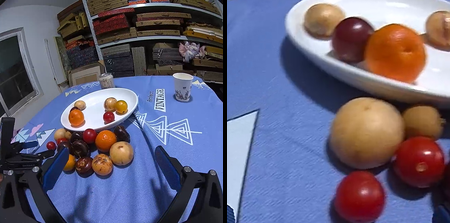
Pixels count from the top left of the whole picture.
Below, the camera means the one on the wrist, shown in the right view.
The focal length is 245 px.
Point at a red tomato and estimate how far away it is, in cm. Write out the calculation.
Location: (359, 197)
Edge pixels: (336, 191), (384, 204)
Size in pixels = √((384 − 336)² + (204 − 191)²) = 50 px
Real size ≈ 2.5 cm
Depth = focal length × real size / size in pixels = 245 × 2.5 / 50 = 12.2 cm
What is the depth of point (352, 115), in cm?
13.9
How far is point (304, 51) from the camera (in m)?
0.172
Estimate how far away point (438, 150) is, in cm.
12.7
